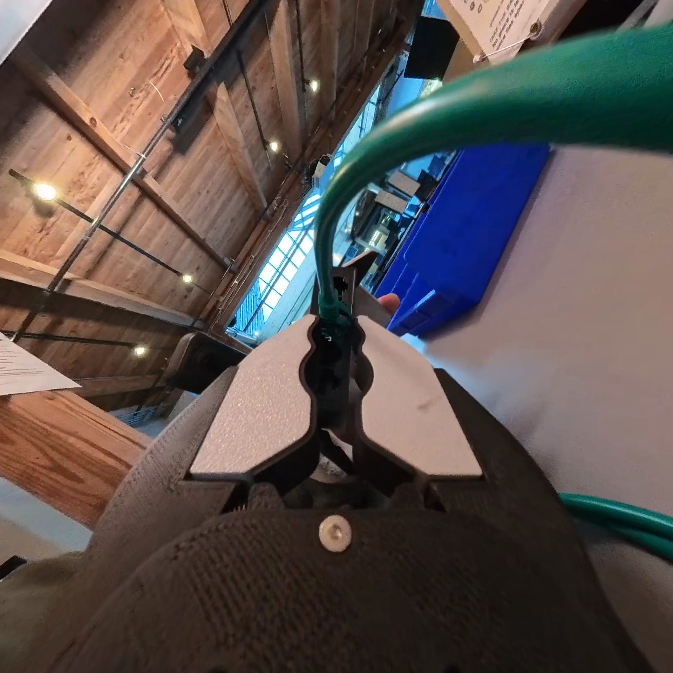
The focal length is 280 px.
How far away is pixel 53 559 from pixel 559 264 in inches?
23.86

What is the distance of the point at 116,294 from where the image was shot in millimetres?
3144

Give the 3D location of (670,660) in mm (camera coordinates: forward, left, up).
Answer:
(74, -88, -85)

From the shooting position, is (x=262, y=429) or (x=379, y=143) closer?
(x=379, y=143)

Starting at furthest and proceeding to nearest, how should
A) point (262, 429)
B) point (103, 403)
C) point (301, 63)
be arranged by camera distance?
point (301, 63), point (103, 403), point (262, 429)

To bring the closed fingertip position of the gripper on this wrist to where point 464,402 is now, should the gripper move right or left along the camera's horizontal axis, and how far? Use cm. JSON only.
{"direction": "right", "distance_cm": 3.7}

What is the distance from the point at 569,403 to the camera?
145mm

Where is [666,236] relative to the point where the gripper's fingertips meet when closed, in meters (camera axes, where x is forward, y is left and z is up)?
(0.000, -0.169, 0.043)

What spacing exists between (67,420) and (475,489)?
3.357 ft

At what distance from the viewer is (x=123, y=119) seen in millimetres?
2514

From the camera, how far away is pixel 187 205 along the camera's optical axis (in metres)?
3.772

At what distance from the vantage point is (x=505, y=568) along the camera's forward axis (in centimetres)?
4.6

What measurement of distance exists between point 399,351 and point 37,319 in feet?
13.056

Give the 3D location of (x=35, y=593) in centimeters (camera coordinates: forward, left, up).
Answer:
(28.4, 30.3, -25.9)

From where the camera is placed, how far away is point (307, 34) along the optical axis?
4084mm

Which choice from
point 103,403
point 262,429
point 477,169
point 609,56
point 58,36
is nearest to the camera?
point 609,56

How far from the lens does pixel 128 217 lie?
3.078 meters

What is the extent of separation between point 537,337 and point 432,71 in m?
2.114

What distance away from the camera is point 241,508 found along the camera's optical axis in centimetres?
6.2

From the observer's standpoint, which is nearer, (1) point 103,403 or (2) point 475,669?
(2) point 475,669

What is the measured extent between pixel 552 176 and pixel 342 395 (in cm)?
38.3

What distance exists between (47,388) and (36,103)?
245.4 cm

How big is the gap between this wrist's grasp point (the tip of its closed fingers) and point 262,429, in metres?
0.081

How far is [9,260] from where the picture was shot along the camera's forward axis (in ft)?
6.927

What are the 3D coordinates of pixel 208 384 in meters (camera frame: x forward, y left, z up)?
(0.223, 0.102, -0.038)

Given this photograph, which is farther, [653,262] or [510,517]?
[653,262]

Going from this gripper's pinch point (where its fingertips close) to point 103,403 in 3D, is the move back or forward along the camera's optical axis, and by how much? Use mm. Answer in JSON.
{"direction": "forward", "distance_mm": 3885}
